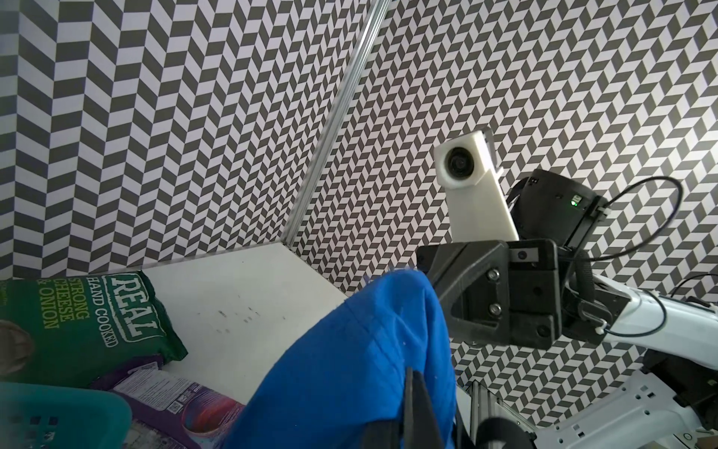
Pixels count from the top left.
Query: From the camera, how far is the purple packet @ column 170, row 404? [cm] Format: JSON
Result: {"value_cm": 31.5}
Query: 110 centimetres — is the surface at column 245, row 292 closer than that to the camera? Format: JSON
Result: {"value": true}
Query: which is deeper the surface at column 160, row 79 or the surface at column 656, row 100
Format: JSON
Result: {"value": "surface at column 656, row 100"}
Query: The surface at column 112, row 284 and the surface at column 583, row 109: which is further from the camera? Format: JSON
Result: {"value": "surface at column 583, row 109"}
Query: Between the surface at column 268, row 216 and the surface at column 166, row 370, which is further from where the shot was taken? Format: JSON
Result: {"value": "surface at column 268, row 216"}
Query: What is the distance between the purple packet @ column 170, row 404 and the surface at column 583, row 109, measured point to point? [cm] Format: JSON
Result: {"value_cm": 88.7}
